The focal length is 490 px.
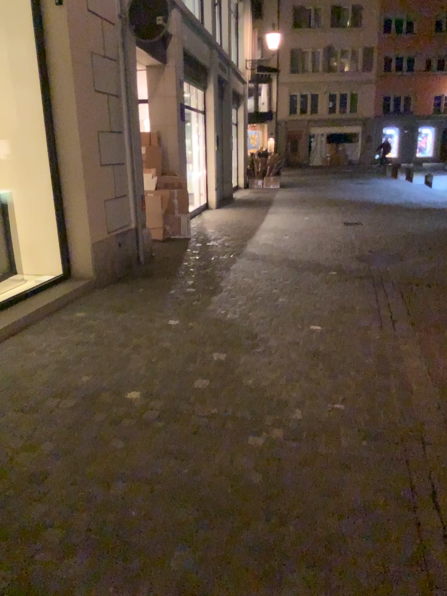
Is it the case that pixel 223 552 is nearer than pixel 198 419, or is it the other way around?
pixel 223 552

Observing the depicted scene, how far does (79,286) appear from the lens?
493cm

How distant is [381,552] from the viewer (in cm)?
176

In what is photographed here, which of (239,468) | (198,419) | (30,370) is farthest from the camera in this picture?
(30,370)

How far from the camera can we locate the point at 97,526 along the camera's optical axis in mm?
1863

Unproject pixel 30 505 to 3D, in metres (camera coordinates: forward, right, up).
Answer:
(1.98, -0.78, -0.86)

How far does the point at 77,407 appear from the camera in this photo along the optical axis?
8.95 feet

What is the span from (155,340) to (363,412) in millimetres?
1656

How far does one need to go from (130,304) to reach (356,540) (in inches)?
122

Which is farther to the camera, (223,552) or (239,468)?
(239,468)

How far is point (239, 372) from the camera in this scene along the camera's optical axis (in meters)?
3.19

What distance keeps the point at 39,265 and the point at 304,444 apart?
348 centimetres

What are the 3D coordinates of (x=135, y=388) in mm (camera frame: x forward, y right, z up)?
(2959, -528, -587)

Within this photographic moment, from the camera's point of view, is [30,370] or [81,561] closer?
[81,561]

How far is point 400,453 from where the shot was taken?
2.34 metres

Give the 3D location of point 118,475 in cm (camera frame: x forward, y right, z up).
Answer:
(217, -46, -81)

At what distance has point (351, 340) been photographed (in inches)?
147

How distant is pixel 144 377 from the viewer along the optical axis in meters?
3.11

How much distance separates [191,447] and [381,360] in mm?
1608

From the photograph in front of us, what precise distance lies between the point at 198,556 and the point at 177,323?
2.43 m

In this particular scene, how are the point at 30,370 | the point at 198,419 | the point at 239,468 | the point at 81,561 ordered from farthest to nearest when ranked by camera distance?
the point at 30,370, the point at 198,419, the point at 239,468, the point at 81,561

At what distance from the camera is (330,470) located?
2209 millimetres

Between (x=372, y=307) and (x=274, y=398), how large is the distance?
6.63ft
